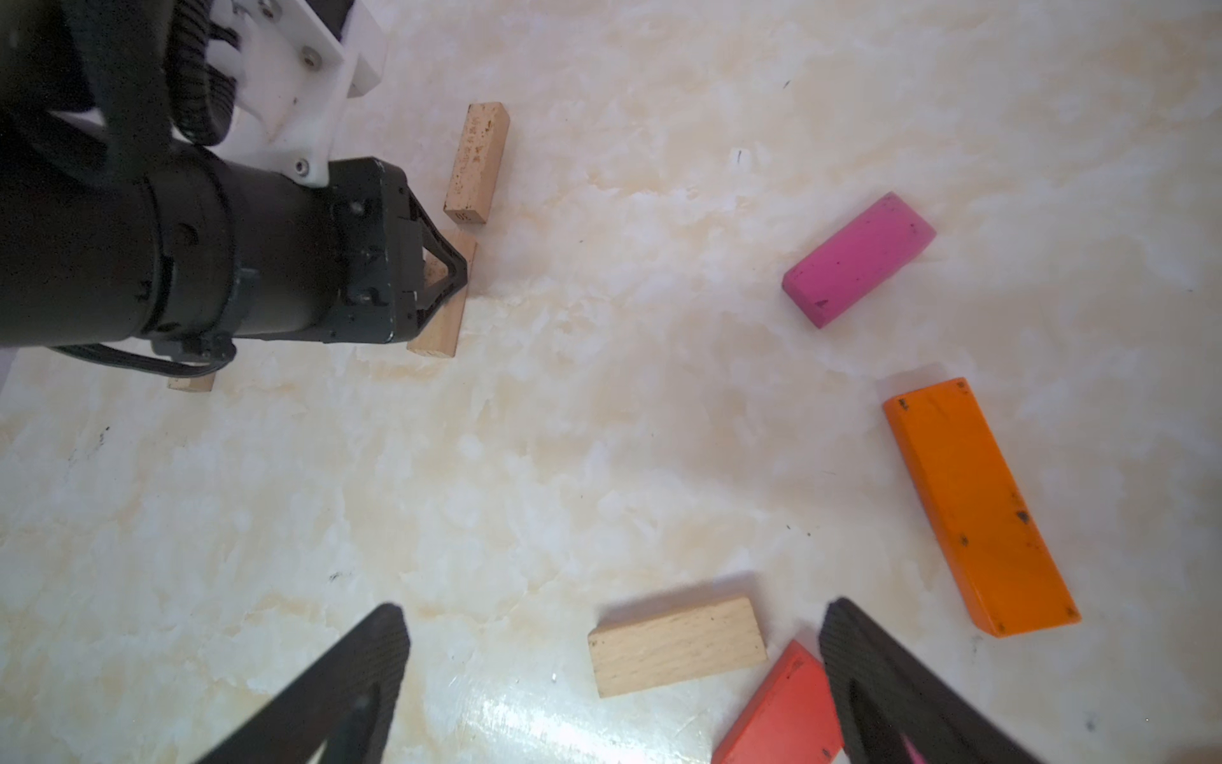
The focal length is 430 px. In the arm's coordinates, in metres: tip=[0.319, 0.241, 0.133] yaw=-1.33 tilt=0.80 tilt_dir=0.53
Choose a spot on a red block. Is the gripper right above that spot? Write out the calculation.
Red block: pixel (784, 708)
Spot straight below the gripper: (679, 572)
Offset right in the picture ≈ 0.041 m
Offset up in the picture ≈ -0.045 m
Picture right, in the arm's axes = (cos(yaw), sin(yaw)) = (cos(-1.33), sin(-1.33)) = (0.238, -0.971)
Picture up, in the arm's axes = (-sin(yaw), cos(yaw)) = (0.971, 0.238)
Move = offset right · picture right + offset up · picture up = 0.041 · (0.238, -0.971) + (-0.045) · (0.971, 0.238) = (-0.034, -0.051) m
Target = tip + move = (0.319, 0.241) + (-0.034, -0.051) = (0.285, 0.190) m
Distance to move = √((-0.034)² + (-0.051)²) = 0.061 m
Lined up (within 0.02 m)? 0.061 ≥ 0.02, so no
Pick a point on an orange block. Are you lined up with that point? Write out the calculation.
Orange block: pixel (978, 504)
Spot straight below the gripper: (679, 572)
Offset right in the picture ≈ 0.120 m
Offset up in the picture ≈ 0.028 m
Picture right, in the arm's axes = (cos(yaw), sin(yaw)) = (cos(-1.33), sin(-1.33)) = (0.238, -0.971)
Picture up, in the arm's axes = (-sin(yaw), cos(yaw)) = (0.971, 0.238)
Move = offset right · picture right + offset up · picture up = 0.120 · (0.238, -0.971) + 0.028 · (0.971, 0.238) = (0.056, -0.110) m
Target = tip + move = (0.319, 0.241) + (0.056, -0.110) = (0.375, 0.131) m
Distance to move = √(0.056² + (-0.110)²) = 0.123 m
Lined up (within 0.02 m)? 0.123 ≥ 0.02, so no
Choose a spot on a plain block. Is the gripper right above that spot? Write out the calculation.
Plain block: pixel (679, 644)
Spot straight below the gripper: (679, 572)
Offset right in the picture ≈ 0.001 m
Offset up in the picture ≈ -0.026 m
Picture right, in the arm's axes = (cos(yaw), sin(yaw)) = (cos(-1.33), sin(-1.33)) = (0.238, -0.971)
Picture up, in the arm's axes = (-sin(yaw), cos(yaw)) = (0.971, 0.238)
Move = offset right · picture right + offset up · picture up = 0.001 · (0.238, -0.971) + (-0.026) · (0.971, 0.238) = (-0.025, -0.007) m
Target = tip + move = (0.319, 0.241) + (-0.025, -0.007) = (0.294, 0.234) m
Distance to move = √((-0.025)² + (-0.007)²) = 0.026 m
Lined up (within 0.02 m)? 0.026 ≥ 0.02, so no
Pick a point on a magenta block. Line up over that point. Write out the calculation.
Magenta block: pixel (860, 259)
Spot straight below the gripper: (679, 572)
Offset right in the picture ≈ 0.092 m
Offset up in the picture ≈ 0.131 m
Picture right, in the arm's axes = (cos(yaw), sin(yaw)) = (cos(-1.33), sin(-1.33)) = (0.238, -0.971)
Picture up, in the arm's axes = (-sin(yaw), cos(yaw)) = (0.971, 0.238)
Move = offset right · picture right + offset up · picture up = 0.092 · (0.238, -0.971) + 0.131 · (0.971, 0.238) = (0.149, -0.058) m
Target = tip + move = (0.319, 0.241) + (0.149, -0.058) = (0.468, 0.183) m
Distance to move = √(0.149² + (-0.058)²) = 0.160 m
Already lined up (within 0.02 m)? 0.160 ≥ 0.02, so no
